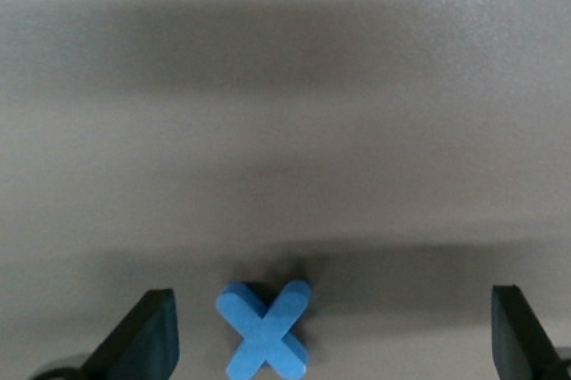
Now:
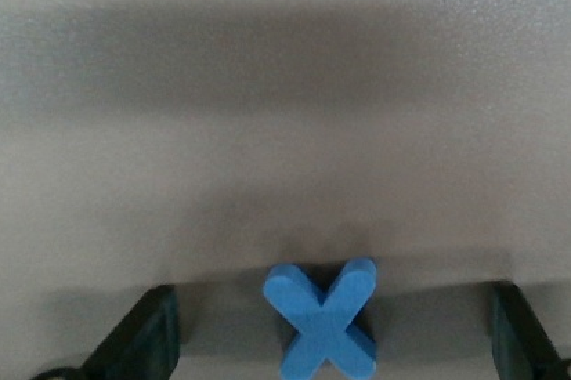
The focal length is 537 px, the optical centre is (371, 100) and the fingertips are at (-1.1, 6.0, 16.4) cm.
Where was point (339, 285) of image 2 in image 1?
[277, 303]
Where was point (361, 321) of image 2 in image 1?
[296, 329]
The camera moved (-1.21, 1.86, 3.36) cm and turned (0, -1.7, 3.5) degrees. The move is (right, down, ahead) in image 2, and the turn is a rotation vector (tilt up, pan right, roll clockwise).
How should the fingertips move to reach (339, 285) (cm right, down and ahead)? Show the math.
Same point in image 1: (277, 303)
Lens distortion: small
Corrected for the turn = (277, 303) rotated by (0, 1.7, -3.5) degrees = (306, 307)
Parallax in x = 306 - 339 = -33 px
Pixels from centre = 306 - 371 = -65 px
Depth = (focal length × move right - pixels from centre × move ahead) / parallax = (537 × (-1.21) - (-65) × 3.36) / (-33) = (-649.77 - (-218.4)) / (-33) = -431.37 / (-33) = 13.1 cm
Right of the camera = (x - centre x) × depth / focal length = (339 - 371) × 13.1 / 537 = -0.8 cm
Down from the camera = (y - centre y) × depth / focal length = (285 - 100) × 13.1 / 537 = 4.5 cm
Offset = (right, down, depth) - fingertips = (-0.8, 4.5, 13.1) - (-1.1, 6.0, 16.4) = (0.3, -1.5, -3.3) cm
Between the fingers? no
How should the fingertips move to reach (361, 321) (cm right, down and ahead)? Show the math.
Same point in image 1: (296, 329)
Lens distortion: small
Corrected for the turn = (296, 329) rotated by (0, 1.7, -3.5) degrees = (326, 332)
Parallax in x = 326 - 361 = -35 px
Pixels from centre = 326 - 371 = -45 px
Depth = (focal length × move right - pixels from centre × move ahead) / parallax = (537 × (-1.21) - (-45) × 3.36) / (-35) = (-649.77 - (-151.2)) / (-35) = -498.57 / (-35) = 14.2 cm
Right of the camera = (x - centre x) × depth / focal length = (361 - 371) × 14.2 / 537 = -0.3 cm
Down from the camera = (y - centre y) × depth / focal length = (321 - 100) × 14.2 / 537 = 5.8 cm
Offset = (right, down, depth) - fingertips = (-0.3, 5.8, 14.2) - (-1.1, 6.0, 16.4) = (0.8, -0.2, -2.2) cm
Between the fingers? yes
